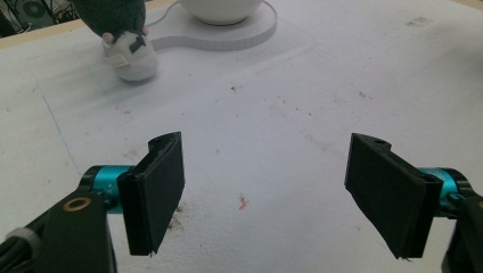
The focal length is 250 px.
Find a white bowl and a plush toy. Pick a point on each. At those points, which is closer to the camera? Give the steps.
White bowl: pixel (220, 13), depth ≈ 31.3 cm
Plush toy: pixel (113, 17), depth ≈ 23.1 cm
Comparison: 23.1 < 31.3
Closer: plush toy
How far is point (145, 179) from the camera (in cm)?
7.0
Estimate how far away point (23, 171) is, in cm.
20.2
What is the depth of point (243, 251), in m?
0.168
